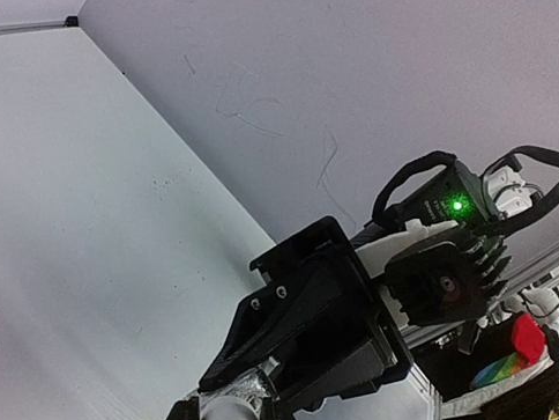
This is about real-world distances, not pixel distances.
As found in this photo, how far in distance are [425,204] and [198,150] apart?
60.3cm

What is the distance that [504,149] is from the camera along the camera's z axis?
625 millimetres

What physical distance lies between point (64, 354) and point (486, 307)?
1.321ft

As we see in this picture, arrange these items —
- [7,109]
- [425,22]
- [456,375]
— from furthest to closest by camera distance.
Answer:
[456,375] → [425,22] → [7,109]

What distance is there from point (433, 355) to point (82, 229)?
1563 millimetres

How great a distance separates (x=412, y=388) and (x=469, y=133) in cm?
60.3

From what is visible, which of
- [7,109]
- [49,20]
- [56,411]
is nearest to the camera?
[56,411]

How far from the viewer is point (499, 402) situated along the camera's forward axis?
117.1 cm

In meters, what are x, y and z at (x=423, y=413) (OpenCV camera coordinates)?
(0.361, 0.487, 0.831)

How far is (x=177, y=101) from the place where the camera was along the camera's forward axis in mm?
769

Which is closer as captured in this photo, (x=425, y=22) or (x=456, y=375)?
(x=425, y=22)

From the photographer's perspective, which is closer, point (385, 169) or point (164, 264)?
point (164, 264)

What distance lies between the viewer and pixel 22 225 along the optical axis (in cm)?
40.6

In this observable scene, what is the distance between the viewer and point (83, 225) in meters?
0.477

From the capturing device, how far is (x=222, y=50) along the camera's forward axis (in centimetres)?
70.5

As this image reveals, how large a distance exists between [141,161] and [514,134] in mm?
656

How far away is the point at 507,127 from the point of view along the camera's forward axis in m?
0.609

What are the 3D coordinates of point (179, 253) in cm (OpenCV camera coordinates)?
(-15.1, 6.7, 58.2)

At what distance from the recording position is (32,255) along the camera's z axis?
0.396 metres

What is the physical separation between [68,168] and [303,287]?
1.519ft

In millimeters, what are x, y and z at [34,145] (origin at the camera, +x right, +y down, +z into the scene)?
(-349, -95, 481)

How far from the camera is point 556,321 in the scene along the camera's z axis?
1588 mm
